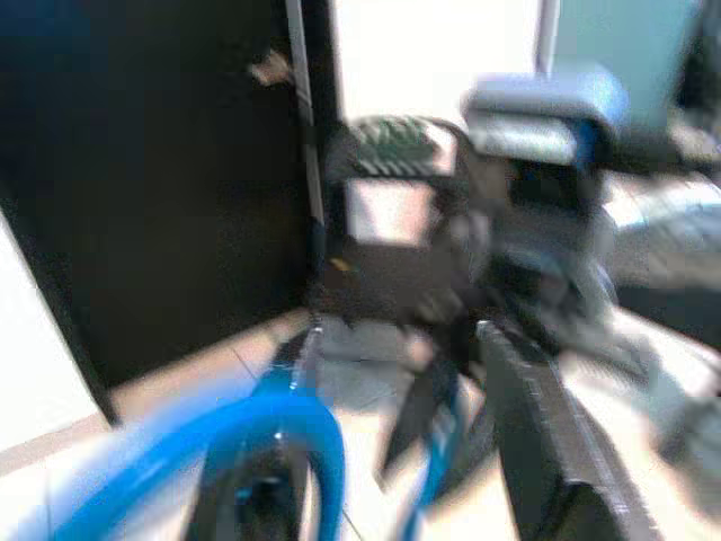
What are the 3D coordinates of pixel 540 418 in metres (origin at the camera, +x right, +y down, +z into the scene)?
(0.029, 0.024, 0.074)

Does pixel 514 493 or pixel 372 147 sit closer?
pixel 514 493

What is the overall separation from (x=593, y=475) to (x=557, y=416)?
1.1cm

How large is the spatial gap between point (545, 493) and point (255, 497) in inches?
1.74

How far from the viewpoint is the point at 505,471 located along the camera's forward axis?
0.279 ft

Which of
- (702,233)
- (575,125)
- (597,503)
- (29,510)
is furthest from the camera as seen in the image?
(29,510)

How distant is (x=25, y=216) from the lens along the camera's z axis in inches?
35.17

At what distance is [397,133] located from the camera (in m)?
1.06

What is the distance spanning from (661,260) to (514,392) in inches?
9.15

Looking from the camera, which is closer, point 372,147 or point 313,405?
point 313,405

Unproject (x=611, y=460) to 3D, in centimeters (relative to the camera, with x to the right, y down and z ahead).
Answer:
(3.9, 3.0, 7.0)

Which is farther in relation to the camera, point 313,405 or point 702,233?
point 702,233

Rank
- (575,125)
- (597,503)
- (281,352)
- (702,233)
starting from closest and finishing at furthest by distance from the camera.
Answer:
(597,503) → (281,352) → (575,125) → (702,233)

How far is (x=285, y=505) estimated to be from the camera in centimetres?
7.2

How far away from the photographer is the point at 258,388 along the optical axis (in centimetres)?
8.4

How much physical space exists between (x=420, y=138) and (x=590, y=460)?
1.05m

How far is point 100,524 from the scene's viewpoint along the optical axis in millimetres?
44

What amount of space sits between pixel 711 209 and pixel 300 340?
240 mm

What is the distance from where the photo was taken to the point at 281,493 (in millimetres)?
71

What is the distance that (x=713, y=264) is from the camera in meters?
0.26

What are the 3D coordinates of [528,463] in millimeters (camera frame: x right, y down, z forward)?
(28, 32, 75)

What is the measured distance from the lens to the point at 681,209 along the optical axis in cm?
23.7

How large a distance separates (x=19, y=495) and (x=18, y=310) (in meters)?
0.39
